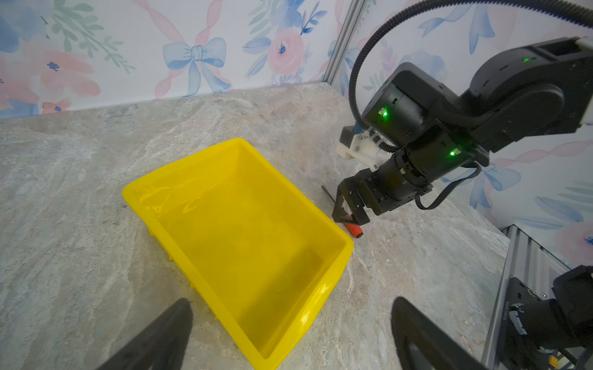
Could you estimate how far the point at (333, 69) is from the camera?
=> 79 centimeters
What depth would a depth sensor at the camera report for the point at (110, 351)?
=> 21 centimeters
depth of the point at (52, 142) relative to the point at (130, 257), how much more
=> 6 centimeters
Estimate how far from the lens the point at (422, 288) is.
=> 36 centimeters
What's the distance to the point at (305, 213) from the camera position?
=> 31 centimeters
